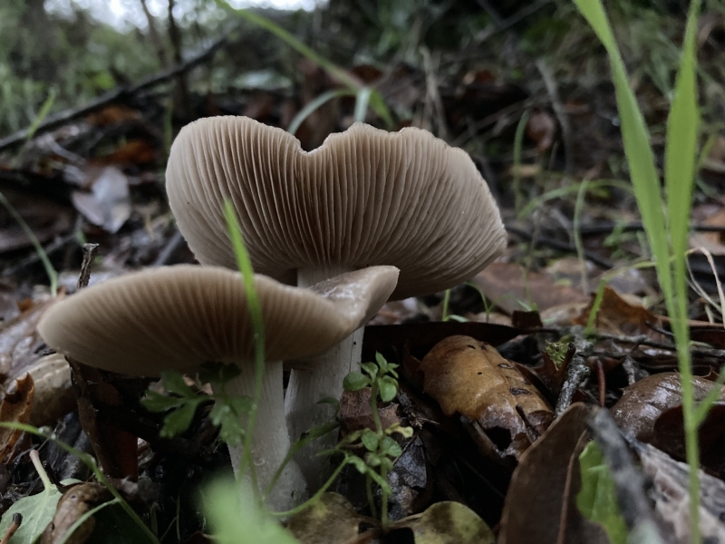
### Measure the white mushroom stem located at (319, 387) to the decaying leaf located at (486, 393), straight line. I need it in centimetres.
4.6

### Measure the mushroom cap located at (204, 319) to the large gilled mushroom located at (332, 220), straight line. I need it in centimetres.
5.6

### Measure the small green plant located at (376, 437) to the green grass blade located at (256, 325), straight line. I need it in centimetres.
4.2

### Measure the surface at (101, 377) to the surface at (195, 180), straight line. I need it in centimetres.
5.6

### Measure the surface at (130, 391) to the surface at (407, 252), straight line. I need it in centimetres.
8.5

### Depth reading at the white mushroom stem located at (319, 387), in centimetres?
18.3

